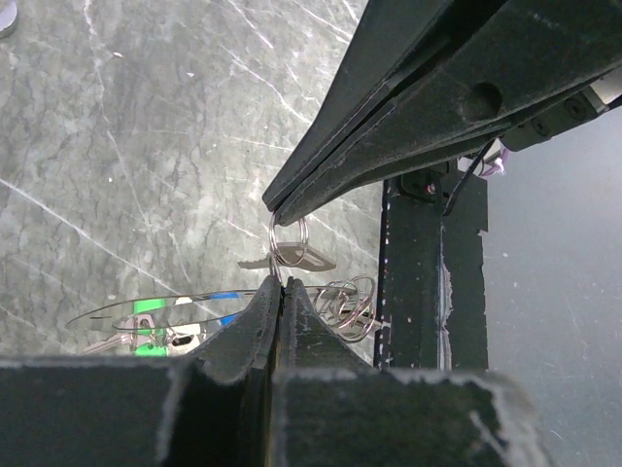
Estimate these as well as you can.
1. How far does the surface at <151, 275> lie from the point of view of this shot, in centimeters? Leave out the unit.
33.2
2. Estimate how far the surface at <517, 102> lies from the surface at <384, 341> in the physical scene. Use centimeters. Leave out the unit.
32.1
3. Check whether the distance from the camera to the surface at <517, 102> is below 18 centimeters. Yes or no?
yes
